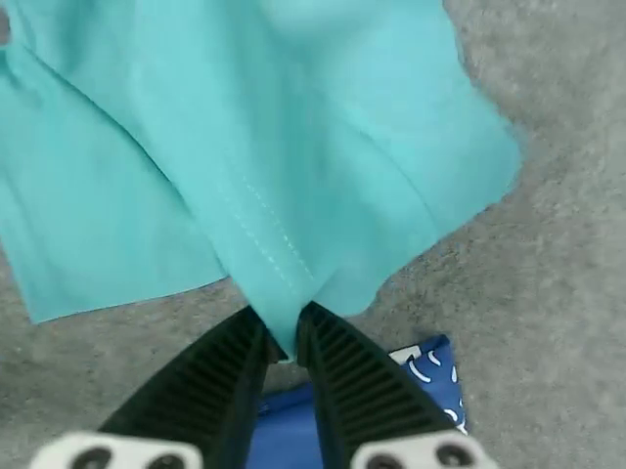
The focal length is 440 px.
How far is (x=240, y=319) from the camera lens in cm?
12.0

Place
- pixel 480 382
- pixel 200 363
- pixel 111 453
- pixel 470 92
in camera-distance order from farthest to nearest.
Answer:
pixel 480 382 → pixel 470 92 → pixel 200 363 → pixel 111 453

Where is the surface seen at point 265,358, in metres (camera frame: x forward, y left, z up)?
(0.116, 0.015, -0.032)

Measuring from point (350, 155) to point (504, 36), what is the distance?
0.352 ft

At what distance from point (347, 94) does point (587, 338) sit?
0.831 feet

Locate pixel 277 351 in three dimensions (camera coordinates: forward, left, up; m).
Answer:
(0.121, 0.013, -0.032)

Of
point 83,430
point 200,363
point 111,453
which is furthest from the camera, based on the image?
point 83,430

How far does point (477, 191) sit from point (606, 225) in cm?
11.1

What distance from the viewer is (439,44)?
0.221 metres

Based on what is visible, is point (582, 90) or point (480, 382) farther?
point (480, 382)

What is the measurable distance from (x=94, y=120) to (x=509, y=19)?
8.40 inches

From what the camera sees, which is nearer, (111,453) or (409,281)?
(111,453)

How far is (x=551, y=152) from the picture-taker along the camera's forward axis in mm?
264

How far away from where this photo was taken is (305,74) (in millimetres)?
209

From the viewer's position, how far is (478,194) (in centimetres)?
24.9

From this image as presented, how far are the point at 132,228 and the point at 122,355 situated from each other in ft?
0.277

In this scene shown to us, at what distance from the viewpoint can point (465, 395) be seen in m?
0.315

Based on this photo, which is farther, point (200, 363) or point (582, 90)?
point (582, 90)

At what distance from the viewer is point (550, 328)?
0.310 meters

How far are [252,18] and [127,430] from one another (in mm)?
171

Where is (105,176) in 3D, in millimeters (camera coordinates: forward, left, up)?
(206, 101, 27)

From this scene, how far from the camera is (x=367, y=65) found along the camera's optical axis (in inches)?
8.40

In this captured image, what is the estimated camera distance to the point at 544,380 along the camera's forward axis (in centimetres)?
32.6
